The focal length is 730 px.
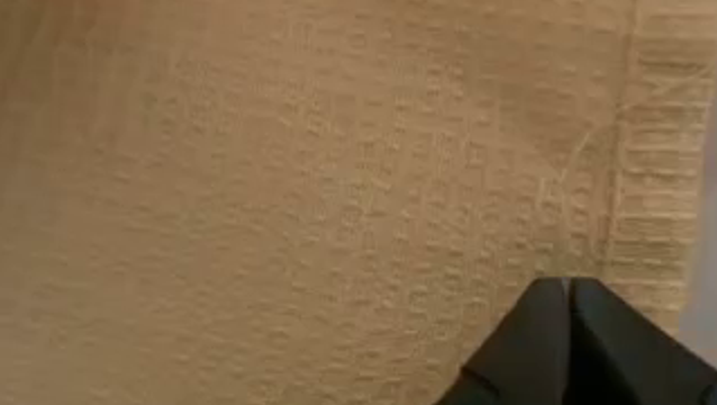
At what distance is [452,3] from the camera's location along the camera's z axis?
0.405 ft

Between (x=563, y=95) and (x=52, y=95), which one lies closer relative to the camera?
(x=563, y=95)

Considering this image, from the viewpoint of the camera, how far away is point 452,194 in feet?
0.390

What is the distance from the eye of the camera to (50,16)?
0.474 ft

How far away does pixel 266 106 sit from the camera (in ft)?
0.432

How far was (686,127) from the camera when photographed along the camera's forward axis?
0.110 m

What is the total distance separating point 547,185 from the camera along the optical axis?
0.114m

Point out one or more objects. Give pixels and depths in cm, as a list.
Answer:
- stitched hem (666, 111): 11.1 cm

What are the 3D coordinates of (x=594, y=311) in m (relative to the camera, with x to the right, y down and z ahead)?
(0.029, 0.014, 0.088)

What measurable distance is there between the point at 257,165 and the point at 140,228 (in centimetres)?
2.2

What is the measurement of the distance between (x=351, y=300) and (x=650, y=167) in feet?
0.172

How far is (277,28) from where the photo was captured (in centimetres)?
13.4

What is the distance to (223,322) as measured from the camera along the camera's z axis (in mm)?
125

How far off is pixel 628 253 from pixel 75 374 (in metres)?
0.091

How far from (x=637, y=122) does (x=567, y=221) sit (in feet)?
0.065

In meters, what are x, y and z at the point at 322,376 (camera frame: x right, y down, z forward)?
(-0.005, 0.027, 0.119)
